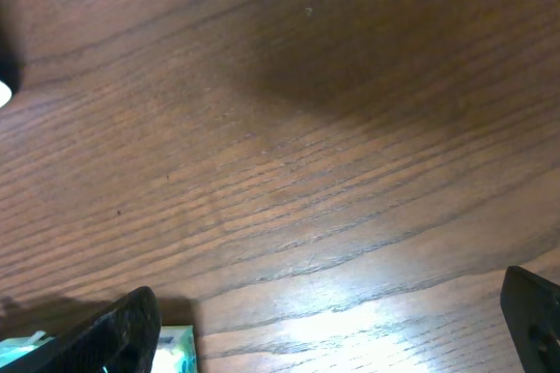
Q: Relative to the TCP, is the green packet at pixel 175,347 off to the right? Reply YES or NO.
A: NO
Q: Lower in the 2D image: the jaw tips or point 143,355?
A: point 143,355
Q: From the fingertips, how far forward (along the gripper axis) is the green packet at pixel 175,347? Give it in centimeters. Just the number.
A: 5.4
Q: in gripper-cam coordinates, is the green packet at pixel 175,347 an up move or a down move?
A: down
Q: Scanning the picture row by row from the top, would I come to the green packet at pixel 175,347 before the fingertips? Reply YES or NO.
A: NO
